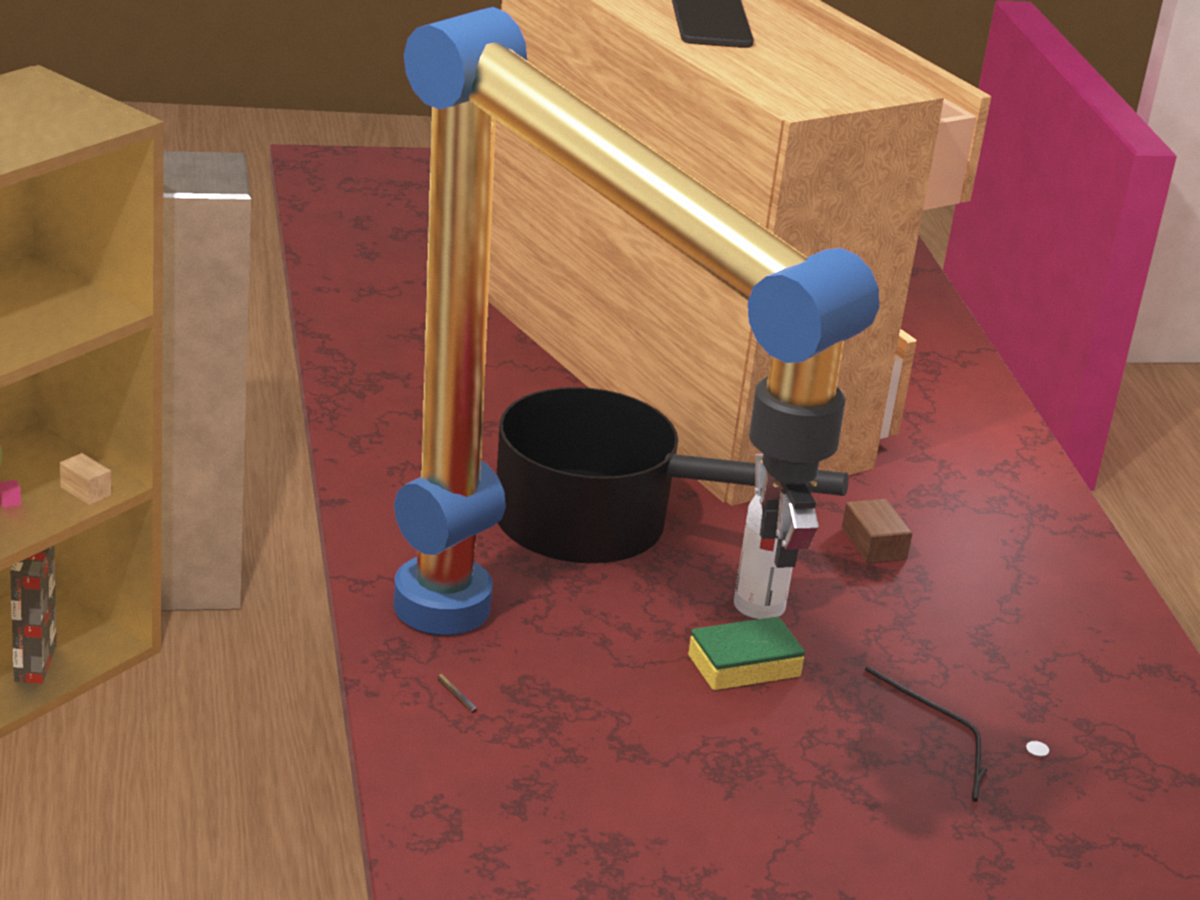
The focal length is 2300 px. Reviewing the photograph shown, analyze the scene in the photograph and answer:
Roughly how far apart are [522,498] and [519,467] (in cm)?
3.1

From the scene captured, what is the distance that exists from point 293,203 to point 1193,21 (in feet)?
5.898

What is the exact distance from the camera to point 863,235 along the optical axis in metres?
2.179

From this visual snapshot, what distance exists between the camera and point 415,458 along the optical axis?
2.278 metres

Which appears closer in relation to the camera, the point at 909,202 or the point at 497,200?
the point at 909,202

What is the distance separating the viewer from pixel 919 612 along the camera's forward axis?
6.996 feet

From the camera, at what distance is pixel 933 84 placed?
2.265 m

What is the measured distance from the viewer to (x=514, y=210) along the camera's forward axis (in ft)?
8.192

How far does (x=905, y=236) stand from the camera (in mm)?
2211

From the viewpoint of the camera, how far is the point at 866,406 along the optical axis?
230.0cm

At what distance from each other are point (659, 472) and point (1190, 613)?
161.4 cm

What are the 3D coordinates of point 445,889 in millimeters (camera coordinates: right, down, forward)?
(-117, 333, 1740)

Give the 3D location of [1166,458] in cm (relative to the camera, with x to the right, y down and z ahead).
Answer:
(96.1, 1.4, 389.9)

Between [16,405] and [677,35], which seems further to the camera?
[16,405]

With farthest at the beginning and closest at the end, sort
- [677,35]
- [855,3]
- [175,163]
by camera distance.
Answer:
[855,3], [175,163], [677,35]

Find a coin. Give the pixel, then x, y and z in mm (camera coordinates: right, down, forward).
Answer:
[1037,749], at (374, 256, 1965)

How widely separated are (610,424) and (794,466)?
0.576 m

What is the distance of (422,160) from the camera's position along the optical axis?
9.534 ft
